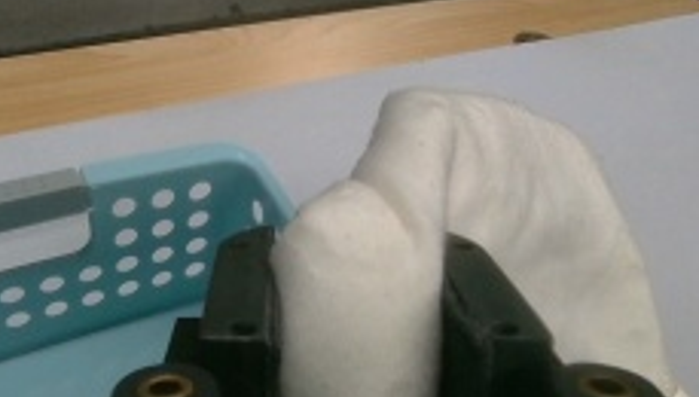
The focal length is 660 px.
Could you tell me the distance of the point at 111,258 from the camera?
0.822 ft

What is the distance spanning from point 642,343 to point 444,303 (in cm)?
9.9

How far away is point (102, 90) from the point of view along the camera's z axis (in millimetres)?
413

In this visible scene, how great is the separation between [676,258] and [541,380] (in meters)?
0.37

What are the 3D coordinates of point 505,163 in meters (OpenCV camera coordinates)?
(0.030, -0.007, 0.137)

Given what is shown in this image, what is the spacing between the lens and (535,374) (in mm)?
76

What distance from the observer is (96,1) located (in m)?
1.49

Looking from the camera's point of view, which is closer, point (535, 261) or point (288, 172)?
point (535, 261)

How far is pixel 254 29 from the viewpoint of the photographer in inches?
19.62

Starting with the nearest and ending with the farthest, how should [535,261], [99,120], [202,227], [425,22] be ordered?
[535,261] → [202,227] → [99,120] → [425,22]

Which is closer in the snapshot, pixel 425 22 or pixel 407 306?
pixel 407 306

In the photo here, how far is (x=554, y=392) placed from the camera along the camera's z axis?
0.236ft

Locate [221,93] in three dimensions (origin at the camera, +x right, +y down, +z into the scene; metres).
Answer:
(-0.086, -0.070, 0.439)

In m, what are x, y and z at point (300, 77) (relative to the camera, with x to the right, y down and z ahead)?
(-0.036, -0.084, 0.470)

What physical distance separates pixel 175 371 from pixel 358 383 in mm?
24

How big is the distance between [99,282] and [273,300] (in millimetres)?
193

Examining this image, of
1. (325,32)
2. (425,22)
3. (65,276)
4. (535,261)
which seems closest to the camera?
(535,261)

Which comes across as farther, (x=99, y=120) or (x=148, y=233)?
(x=99, y=120)

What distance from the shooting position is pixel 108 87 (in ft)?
1.36

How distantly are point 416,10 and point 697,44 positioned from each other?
24.0cm

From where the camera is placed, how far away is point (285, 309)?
87 millimetres

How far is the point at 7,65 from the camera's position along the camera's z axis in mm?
407
